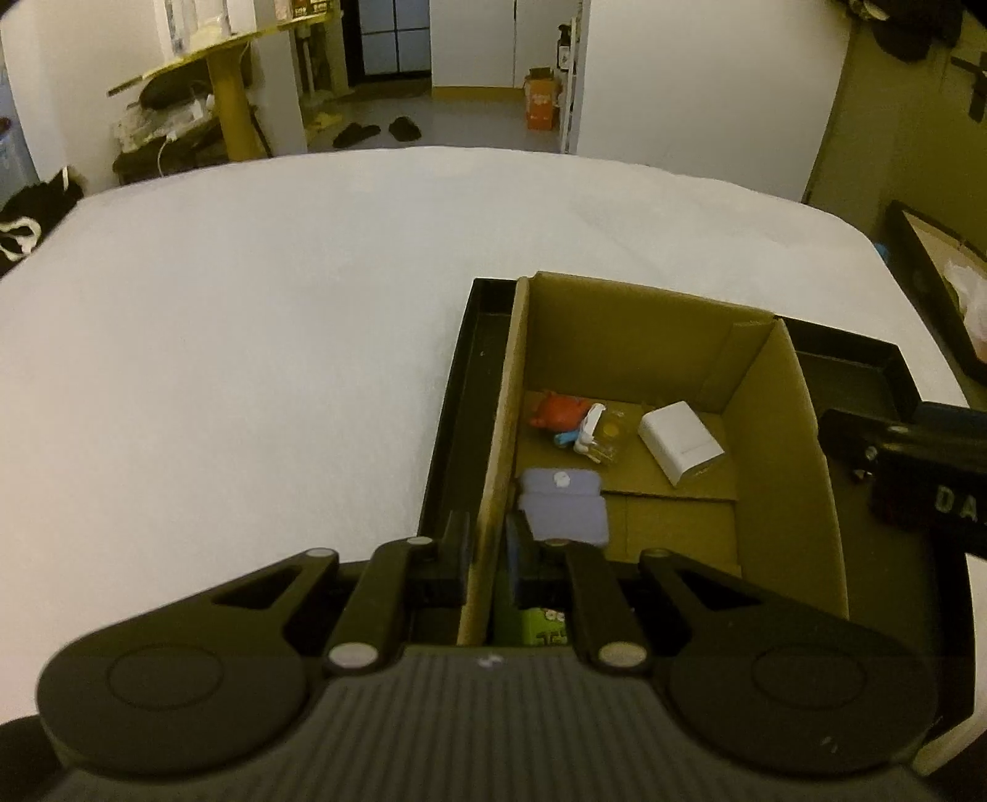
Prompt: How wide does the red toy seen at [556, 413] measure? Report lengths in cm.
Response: roughly 3 cm

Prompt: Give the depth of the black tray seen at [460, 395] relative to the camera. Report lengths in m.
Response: I'd say 0.29 m.

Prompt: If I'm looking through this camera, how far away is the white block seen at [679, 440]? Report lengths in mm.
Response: Somewhere near 246 mm.

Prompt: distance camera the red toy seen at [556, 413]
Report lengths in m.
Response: Depth: 0.25 m.

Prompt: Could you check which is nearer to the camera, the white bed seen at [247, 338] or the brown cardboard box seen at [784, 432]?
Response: The closer one is the brown cardboard box.

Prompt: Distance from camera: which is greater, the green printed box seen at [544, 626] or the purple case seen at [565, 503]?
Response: I think the purple case.

